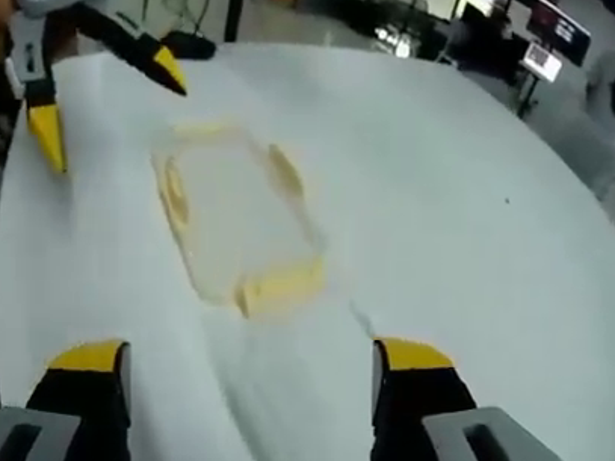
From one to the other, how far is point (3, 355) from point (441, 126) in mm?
645

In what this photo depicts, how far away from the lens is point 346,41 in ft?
10.24

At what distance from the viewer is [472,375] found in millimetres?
221

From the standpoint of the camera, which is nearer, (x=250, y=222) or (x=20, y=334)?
(x=20, y=334)

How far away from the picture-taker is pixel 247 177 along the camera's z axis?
286 mm

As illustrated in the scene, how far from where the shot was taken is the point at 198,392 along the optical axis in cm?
16.2

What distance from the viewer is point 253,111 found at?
0.37 m

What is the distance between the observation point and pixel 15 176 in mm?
198

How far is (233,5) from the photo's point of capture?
64.9 centimetres

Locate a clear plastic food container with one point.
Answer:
[231,212]

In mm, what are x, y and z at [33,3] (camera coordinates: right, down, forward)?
(-181, -153, 115)

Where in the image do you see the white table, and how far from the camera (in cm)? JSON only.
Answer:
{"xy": [470, 228], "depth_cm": 34.3}

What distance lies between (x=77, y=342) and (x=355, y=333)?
0.18m

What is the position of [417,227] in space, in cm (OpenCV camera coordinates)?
(11.3, -0.1, 31.4)

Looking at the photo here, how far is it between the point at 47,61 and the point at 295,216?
0.791ft

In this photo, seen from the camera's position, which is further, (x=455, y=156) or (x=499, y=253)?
(x=455, y=156)

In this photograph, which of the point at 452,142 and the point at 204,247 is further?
the point at 452,142

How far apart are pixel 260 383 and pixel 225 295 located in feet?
0.21

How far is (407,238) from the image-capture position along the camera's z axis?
29.9 cm
